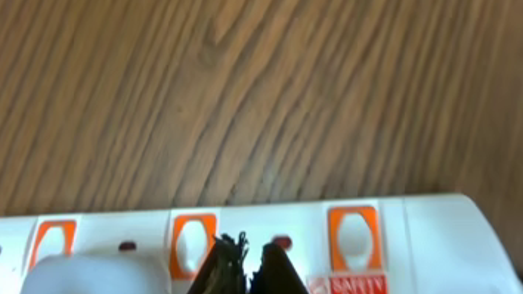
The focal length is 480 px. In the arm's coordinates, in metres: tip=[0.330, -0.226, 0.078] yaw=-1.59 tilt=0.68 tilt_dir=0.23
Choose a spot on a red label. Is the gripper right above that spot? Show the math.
Red label: at (353, 287)
Spot straight below the gripper: (297, 243)
Offset right in the image ≈ 0.018 m
Offset up in the image ≈ -0.013 m
Image right, in the arm's axes = (cos(yaw), sin(yaw)) = (cos(-1.59), sin(-1.59)) = (-0.019, -1.000)
Image up, in the arm's axes = (-sin(yaw), cos(yaw)) = (1.000, -0.019)
Move = offset right × image right + offset up × image up = 0.018 × (-0.019, -1.000) + (-0.013) × (1.000, -0.019) = (-0.013, -0.018) m
Goal = tip + move = (0.330, -0.226) + (-0.013, -0.018) = (0.317, -0.244) m
Distance to move = √((-0.013)² + (-0.018)²) = 0.022 m
Lined up (within 0.02 m)? 0.022 ≥ 0.02, so no
